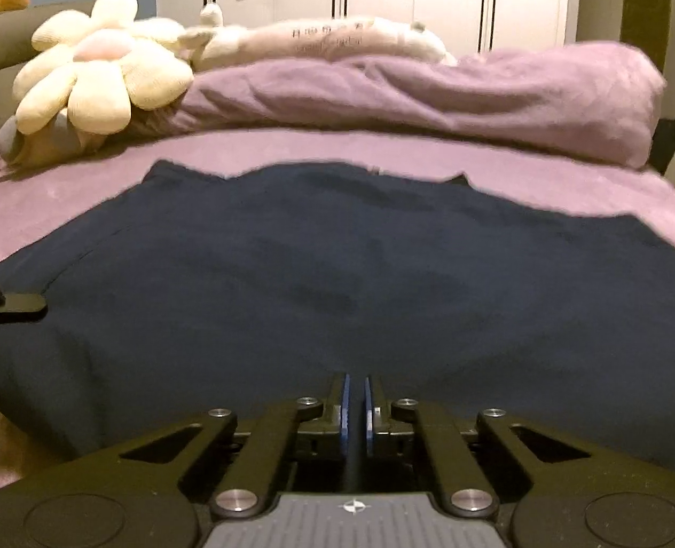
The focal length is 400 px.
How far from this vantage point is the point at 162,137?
0.784m

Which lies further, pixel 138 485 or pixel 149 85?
pixel 149 85

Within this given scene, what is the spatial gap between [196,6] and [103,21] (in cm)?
157.2

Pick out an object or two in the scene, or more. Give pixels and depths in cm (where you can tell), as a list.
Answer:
- dark navy garment (349, 270)
- cream flower plush (97, 72): 65.8 cm
- rolled purple duvet (457, 93): 63.4 cm

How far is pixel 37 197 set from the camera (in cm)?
54.5

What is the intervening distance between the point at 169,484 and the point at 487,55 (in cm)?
132.4

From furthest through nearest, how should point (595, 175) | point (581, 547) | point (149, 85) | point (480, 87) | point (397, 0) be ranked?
point (397, 0) > point (149, 85) > point (480, 87) > point (595, 175) > point (581, 547)

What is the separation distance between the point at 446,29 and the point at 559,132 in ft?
5.350

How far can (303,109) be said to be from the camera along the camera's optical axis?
28.19 inches

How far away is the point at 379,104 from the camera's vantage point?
0.674m

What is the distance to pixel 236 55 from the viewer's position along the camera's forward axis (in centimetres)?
80.9

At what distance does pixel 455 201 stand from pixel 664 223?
37.2cm

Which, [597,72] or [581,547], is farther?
[597,72]

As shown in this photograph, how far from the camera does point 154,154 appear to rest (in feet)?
2.212

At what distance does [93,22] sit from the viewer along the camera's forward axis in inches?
28.12

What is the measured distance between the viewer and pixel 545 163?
1.883ft

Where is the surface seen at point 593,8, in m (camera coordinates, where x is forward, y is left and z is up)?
(2.518, -2.330, 2.520)

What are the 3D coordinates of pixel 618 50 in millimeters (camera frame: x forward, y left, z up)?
(558, -554, 459)
